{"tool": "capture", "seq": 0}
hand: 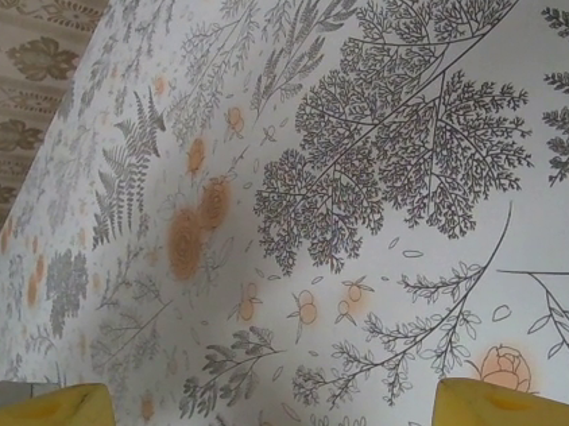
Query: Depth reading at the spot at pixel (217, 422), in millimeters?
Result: 292 millimetres.
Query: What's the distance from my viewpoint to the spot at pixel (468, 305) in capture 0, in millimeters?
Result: 180 millimetres.
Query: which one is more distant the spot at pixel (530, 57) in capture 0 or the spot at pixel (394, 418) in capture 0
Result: The spot at pixel (394, 418) in capture 0.
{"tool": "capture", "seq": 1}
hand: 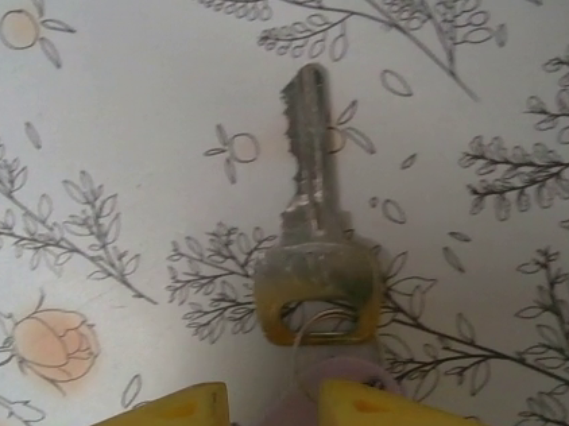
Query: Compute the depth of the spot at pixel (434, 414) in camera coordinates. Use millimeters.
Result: 76 millimetres.
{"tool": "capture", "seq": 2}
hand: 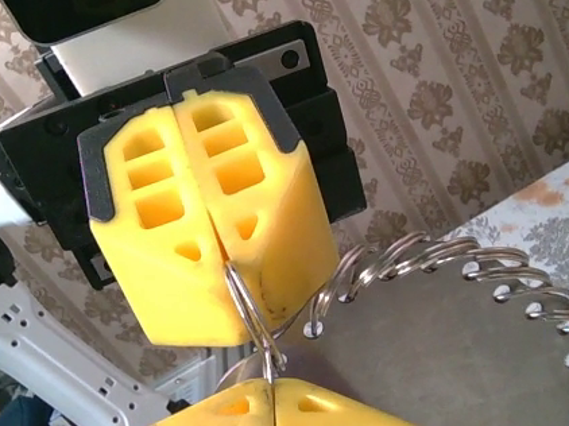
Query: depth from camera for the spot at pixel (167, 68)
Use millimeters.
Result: 154 millimetres.
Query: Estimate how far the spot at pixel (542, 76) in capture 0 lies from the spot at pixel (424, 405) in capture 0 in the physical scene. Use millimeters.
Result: 118 millimetres.
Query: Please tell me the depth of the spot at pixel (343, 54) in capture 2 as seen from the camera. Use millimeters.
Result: 700 millimetres.
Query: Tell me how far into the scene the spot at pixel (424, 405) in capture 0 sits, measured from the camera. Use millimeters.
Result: 191 millimetres.
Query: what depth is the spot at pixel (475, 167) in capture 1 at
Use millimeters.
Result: 97 millimetres.
